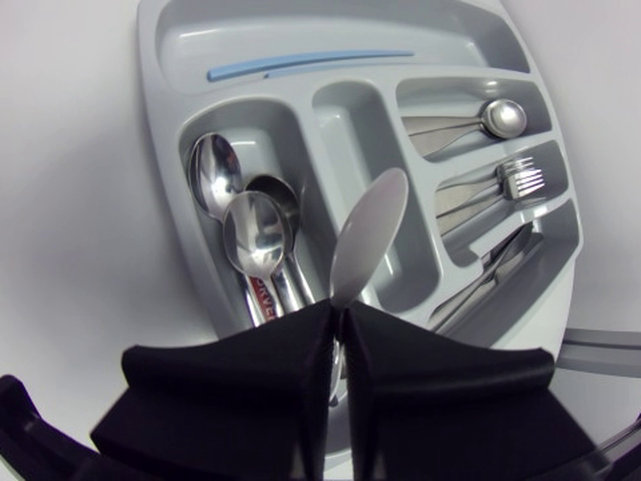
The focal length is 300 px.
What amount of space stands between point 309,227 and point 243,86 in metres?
0.080

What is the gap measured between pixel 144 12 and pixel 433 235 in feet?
0.673

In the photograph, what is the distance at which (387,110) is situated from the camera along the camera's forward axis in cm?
15.2

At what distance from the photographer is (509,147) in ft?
0.752

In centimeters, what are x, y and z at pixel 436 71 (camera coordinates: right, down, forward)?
(7.4, -11.0, 16.5)

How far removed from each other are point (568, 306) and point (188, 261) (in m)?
0.506

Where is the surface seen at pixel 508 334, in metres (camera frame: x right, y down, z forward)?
(0.136, 0.072, 0.185)

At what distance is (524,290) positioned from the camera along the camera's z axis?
219mm

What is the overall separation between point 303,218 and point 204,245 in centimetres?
5.7

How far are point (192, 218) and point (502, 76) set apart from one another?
25.7 centimetres

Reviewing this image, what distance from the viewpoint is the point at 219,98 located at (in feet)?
0.402

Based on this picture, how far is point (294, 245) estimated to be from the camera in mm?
161

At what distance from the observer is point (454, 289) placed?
0.165m

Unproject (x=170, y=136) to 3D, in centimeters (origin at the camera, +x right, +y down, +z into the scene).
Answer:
(-6.7, -4.4, 11.7)

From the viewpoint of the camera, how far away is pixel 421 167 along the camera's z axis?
0.521ft

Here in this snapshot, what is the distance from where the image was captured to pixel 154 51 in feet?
0.367

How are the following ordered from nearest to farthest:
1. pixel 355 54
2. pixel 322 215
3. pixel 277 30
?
pixel 322 215, pixel 277 30, pixel 355 54

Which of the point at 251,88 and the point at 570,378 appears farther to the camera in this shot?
the point at 570,378

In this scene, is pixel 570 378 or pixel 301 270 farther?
pixel 570 378

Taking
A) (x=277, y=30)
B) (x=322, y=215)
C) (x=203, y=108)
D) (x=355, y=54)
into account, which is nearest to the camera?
(x=203, y=108)

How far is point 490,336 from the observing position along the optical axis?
18.7 cm
